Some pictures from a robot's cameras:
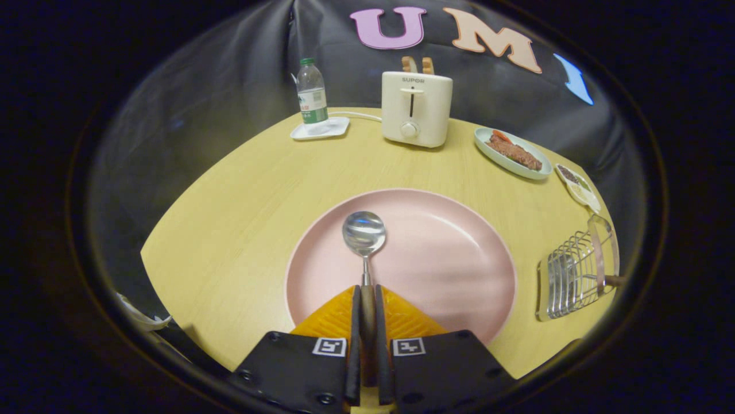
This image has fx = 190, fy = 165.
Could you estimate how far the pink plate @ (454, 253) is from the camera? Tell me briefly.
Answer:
The pink plate @ (454, 253) sits about 17.5 cm away.
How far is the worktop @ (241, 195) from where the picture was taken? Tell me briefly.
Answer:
It's 26.9 cm away.
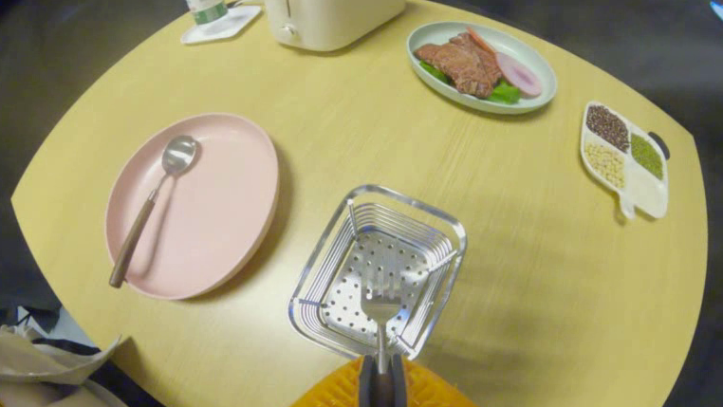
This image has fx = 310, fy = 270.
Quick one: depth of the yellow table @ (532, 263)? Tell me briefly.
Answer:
It's about 26.0 cm away.
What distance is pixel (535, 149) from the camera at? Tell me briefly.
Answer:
Estimated at 31.2 cm.
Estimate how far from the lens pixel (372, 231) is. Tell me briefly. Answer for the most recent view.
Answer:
Looks like 27.3 cm.
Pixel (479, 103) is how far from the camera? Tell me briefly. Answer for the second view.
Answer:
I'd say 30.4 cm.
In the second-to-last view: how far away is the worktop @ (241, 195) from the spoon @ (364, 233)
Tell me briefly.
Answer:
Roughly 24.2 cm.
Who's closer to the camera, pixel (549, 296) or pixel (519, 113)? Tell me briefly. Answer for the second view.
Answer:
Pixel (549, 296) is nearer the lens.
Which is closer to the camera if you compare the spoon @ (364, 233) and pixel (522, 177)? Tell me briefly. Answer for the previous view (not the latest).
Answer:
the spoon @ (364, 233)
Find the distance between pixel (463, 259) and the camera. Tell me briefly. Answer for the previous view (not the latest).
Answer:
Roughly 17.0 cm.
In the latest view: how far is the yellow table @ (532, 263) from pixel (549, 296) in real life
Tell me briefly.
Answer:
They're about 4.2 cm apart.
